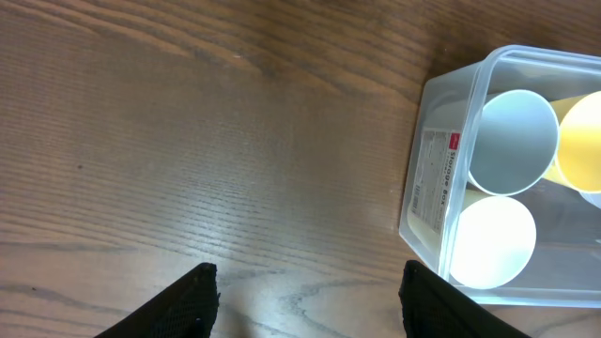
**Question:** The gripper needs to line up with the yellow cup at column 575, row 172; what side-to-side move does that take? (in cm) Just the number. Use signs: + is right.
**Answer:** 21.1

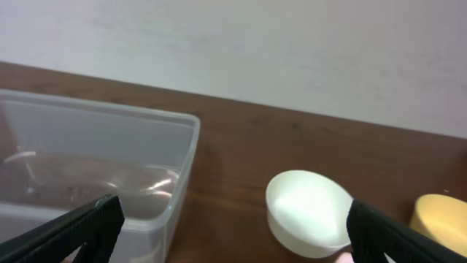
**Question:** The gripper needs to line up with the yellow cup at column 438, row 221; what side-to-side move does that take? (in cm) Just the number. Positive means right.
**Answer:** 31.2

